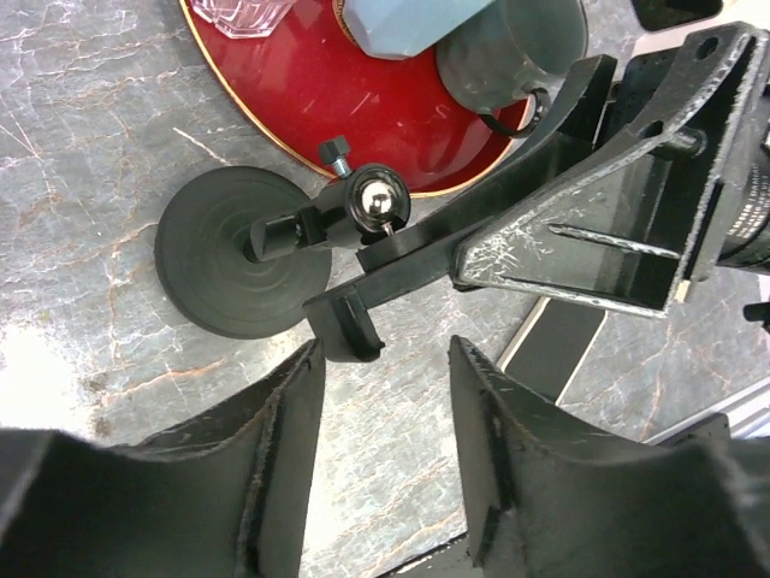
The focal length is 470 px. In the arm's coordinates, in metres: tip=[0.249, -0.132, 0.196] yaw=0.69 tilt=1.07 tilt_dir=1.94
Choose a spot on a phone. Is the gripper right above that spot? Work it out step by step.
Phone: at (549, 348)
Spot straight below the gripper: (253, 344)
Offset right in the picture ≈ 0.270 m
Offset up in the picture ≈ -0.006 m
Picture right, in the arm's axes = (cos(yaw), sin(yaw)) = (cos(0.69), sin(0.69)) = (0.771, 0.637)
Picture up, in the arm's axes = (-sin(yaw), cos(yaw)) = (-0.637, 0.771)
Move = offset right * picture right + offset up * picture up = 0.270 * (0.771, 0.637) + (-0.006) * (-0.637, 0.771) = (0.212, 0.167) m
Target = tip + move = (0.249, -0.132) + (0.212, 0.167) = (0.461, 0.035) m
Length of the move = sqrt(0.212^2 + 0.167^2) = 0.270 m
Lined up (within 0.02 m)? 0.270 >= 0.02, so no
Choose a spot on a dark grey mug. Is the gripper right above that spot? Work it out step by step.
Dark grey mug: at (533, 39)
Spot straight below the gripper: (253, 344)
Offset right in the picture ≈ 0.205 m
Offset up in the picture ≈ 0.246 m
Picture right, in the arm's axes = (cos(yaw), sin(yaw)) = (cos(0.69), sin(0.69)) = (0.771, 0.637)
Picture up, in the arm's axes = (-sin(yaw), cos(yaw)) = (-0.637, 0.771)
Move = offset right * picture right + offset up * picture up = 0.205 * (0.771, 0.637) + 0.246 * (-0.637, 0.771) = (0.001, 0.320) m
Target = tip + move = (0.249, -0.132) + (0.001, 0.320) = (0.250, 0.188) m
Length of the move = sqrt(0.001^2 + 0.320^2) = 0.320 m
Lined up (within 0.02 m)? 0.320 >= 0.02, so no
